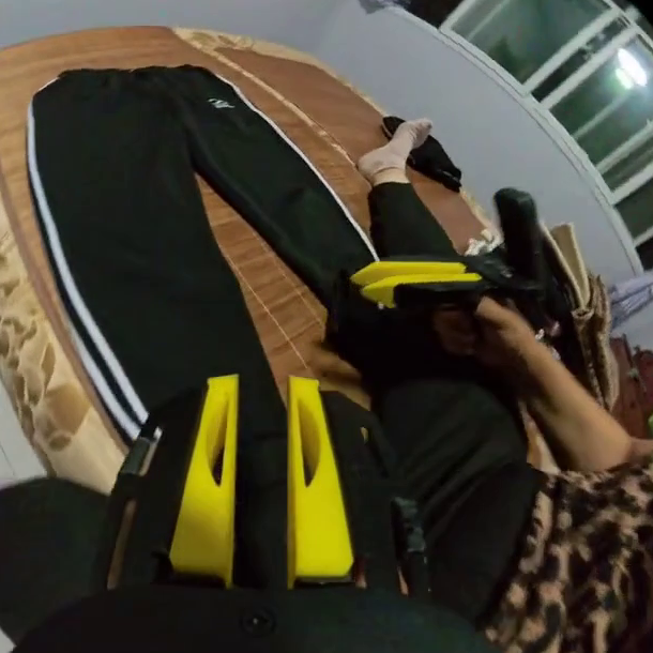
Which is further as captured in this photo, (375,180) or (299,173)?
(375,180)

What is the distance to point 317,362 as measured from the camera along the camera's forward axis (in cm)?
49.9

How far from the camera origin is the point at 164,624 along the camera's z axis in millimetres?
30

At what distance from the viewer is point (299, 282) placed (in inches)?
22.24

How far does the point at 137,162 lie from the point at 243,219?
0.24m

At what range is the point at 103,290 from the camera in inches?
13.39

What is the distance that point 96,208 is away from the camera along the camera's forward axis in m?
0.38

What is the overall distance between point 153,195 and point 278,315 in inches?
12.12

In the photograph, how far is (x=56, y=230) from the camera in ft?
1.07

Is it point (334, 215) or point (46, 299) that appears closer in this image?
point (46, 299)

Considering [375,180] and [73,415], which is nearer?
[73,415]

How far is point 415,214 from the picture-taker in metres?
0.77

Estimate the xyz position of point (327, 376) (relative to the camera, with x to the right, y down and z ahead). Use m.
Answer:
(0.002, 0.081, 0.497)

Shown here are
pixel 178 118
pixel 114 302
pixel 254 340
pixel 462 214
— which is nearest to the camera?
pixel 114 302

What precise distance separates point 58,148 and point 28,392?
18.84 inches

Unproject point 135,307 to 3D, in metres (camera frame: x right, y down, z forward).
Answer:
(-0.257, -0.035, 0.360)

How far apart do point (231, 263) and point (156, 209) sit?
0.16 meters

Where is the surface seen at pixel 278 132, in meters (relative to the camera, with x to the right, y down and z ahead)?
(-0.104, -0.553, 0.771)

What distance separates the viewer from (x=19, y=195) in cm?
32.0

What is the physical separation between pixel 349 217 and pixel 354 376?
0.41m

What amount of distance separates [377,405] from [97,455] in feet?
1.43

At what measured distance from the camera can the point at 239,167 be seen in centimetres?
60.2

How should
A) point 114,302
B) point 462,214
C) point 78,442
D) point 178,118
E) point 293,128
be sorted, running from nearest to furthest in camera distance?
point 78,442
point 114,302
point 178,118
point 293,128
point 462,214
